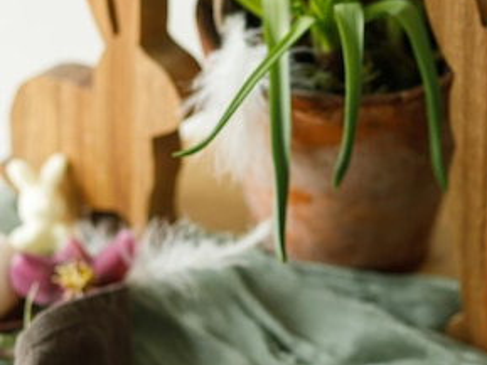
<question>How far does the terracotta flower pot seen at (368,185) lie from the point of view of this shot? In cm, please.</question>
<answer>110.3 cm.</answer>
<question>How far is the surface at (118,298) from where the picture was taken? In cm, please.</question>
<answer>It's roughly 106.8 cm from the lens.</answer>
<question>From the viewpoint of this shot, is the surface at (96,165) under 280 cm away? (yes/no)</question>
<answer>Yes.</answer>
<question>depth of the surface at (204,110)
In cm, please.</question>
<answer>109.7 cm or so.</answer>
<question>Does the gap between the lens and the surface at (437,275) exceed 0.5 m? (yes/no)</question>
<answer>Yes.</answer>
